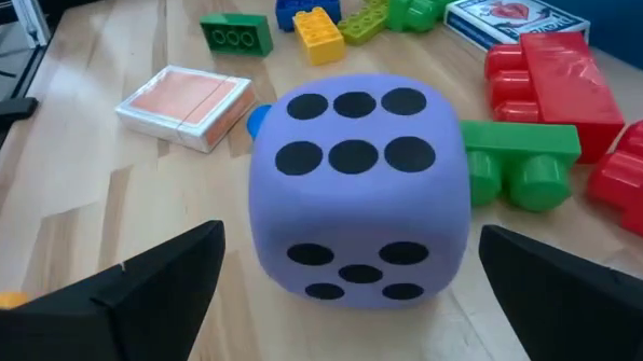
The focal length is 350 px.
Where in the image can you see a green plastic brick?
(520, 161)

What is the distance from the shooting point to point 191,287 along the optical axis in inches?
3.39

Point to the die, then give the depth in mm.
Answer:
(352,190), 106 mm

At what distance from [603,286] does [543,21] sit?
28.1cm

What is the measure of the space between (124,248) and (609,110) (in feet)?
0.927

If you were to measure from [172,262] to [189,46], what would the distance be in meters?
0.343

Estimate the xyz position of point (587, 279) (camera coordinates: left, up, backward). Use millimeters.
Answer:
(-53, -20, -70)

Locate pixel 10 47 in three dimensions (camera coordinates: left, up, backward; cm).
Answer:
(37.6, 16.0, -41.9)

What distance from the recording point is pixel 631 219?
0.171m

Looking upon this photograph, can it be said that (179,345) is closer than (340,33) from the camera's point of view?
Yes

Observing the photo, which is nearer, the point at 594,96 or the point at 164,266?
the point at 164,266

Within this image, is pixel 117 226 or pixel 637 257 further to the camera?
pixel 117 226

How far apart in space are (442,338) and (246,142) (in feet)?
0.576

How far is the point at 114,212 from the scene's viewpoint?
0.744ft

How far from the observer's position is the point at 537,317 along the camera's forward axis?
83 millimetres

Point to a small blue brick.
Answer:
(258, 119)

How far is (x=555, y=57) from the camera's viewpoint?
220mm

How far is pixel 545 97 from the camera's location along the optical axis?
7.85 inches

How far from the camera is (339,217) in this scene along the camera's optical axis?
0.350 feet

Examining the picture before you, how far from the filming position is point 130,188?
0.240 meters
